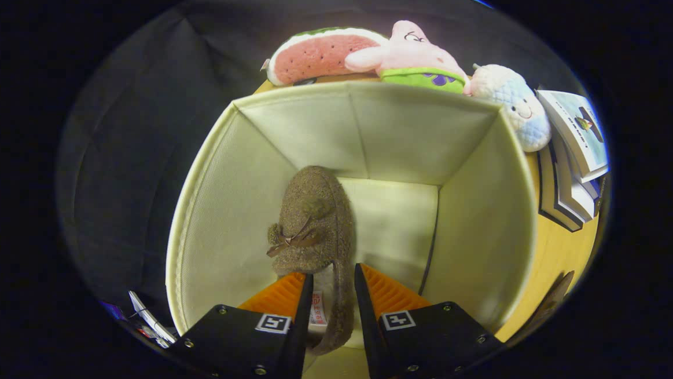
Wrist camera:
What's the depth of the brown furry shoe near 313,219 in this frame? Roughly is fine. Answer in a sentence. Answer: Along the camera's viewing axis, the brown furry shoe near 313,219 is 7 inches out.
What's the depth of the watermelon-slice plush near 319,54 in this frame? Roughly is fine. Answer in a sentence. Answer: Along the camera's viewing axis, the watermelon-slice plush near 319,54 is 11 inches out.
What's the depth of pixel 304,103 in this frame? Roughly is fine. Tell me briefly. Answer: Along the camera's viewing axis, pixel 304,103 is 5 inches out.
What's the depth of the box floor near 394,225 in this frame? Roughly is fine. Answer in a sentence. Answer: Along the camera's viewing axis, the box floor near 394,225 is 9 inches out.
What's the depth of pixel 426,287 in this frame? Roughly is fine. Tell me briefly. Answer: Along the camera's viewing axis, pixel 426,287 is 7 inches out.
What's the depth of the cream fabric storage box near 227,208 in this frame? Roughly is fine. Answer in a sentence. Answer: Along the camera's viewing axis, the cream fabric storage box near 227,208 is 5 inches out.
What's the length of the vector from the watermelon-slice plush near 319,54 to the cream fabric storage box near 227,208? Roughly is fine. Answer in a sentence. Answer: Measured point to point, the watermelon-slice plush near 319,54 and the cream fabric storage box near 227,208 are 14 inches apart.
